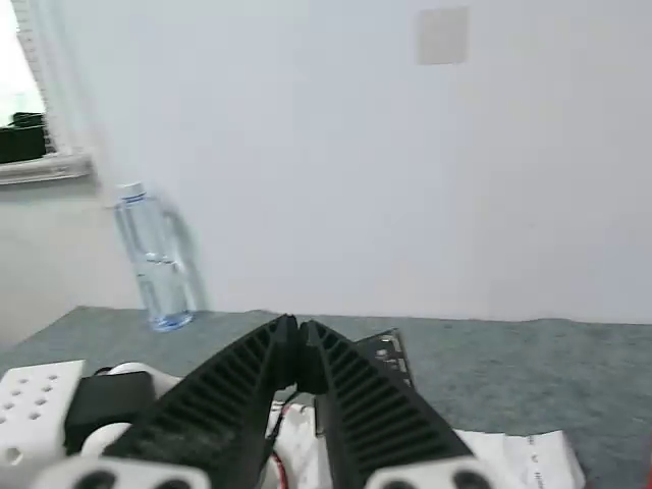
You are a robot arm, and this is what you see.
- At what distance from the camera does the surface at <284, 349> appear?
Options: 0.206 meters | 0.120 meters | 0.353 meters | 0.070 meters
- 0.120 meters
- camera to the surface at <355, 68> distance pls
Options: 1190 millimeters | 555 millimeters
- 555 millimeters
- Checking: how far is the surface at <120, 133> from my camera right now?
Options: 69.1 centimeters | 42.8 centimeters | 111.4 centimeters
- 69.1 centimeters
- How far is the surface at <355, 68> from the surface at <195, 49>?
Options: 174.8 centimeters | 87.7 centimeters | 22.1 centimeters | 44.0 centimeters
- 22.1 centimeters
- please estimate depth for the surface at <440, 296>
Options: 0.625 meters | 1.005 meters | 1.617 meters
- 0.625 meters
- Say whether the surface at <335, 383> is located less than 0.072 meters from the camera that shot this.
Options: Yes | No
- No
